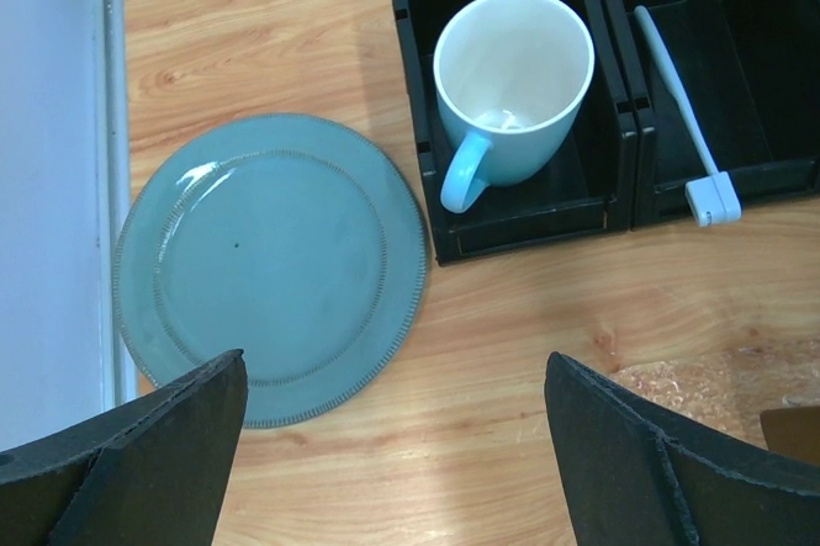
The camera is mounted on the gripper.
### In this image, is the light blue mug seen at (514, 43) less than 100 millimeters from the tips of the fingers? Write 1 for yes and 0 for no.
0

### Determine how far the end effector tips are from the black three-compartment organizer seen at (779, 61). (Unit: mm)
About 341 millimeters straight-line.

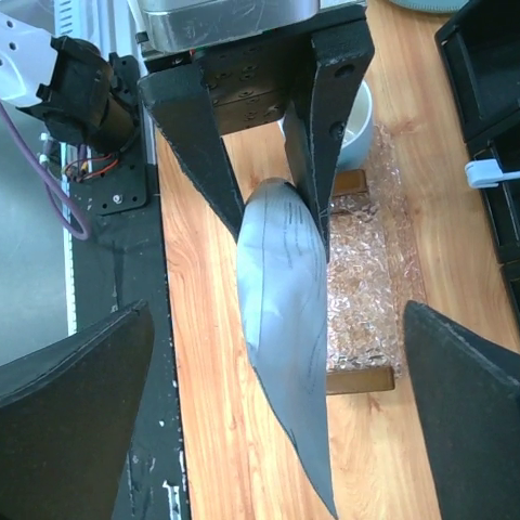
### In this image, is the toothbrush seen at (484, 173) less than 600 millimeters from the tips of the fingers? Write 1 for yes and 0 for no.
1

